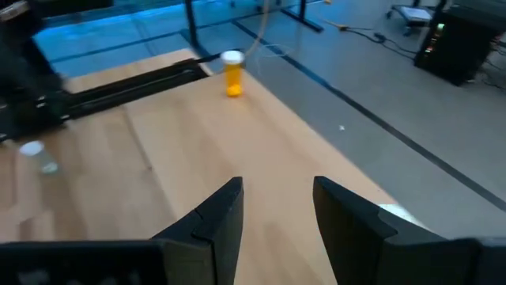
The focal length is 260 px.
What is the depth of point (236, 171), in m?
0.281
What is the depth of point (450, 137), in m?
1.746
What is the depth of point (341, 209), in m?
0.077
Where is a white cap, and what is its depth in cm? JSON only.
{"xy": [232, 56], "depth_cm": 34.1}
